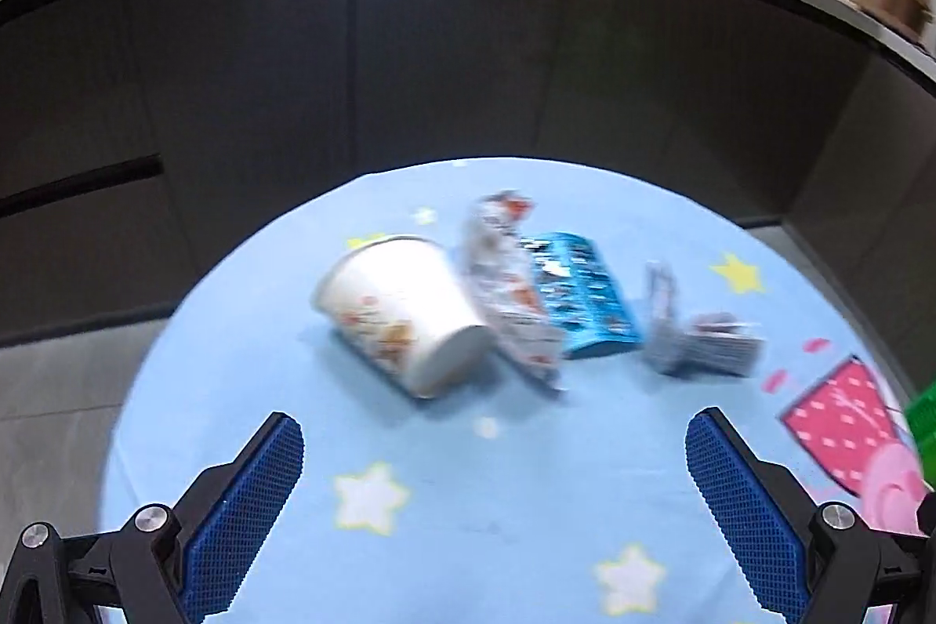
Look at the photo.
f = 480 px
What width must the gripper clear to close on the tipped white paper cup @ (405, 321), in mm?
Something like 92 millimeters.
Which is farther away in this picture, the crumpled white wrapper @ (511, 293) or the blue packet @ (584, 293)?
The blue packet sits farther back.
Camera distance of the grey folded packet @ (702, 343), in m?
Roughly 0.278 meters.
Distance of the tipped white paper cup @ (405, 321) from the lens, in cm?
It's roughly 23.3 centimeters from the lens.
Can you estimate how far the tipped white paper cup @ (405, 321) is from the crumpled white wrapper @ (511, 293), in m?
They're about 0.063 meters apart.
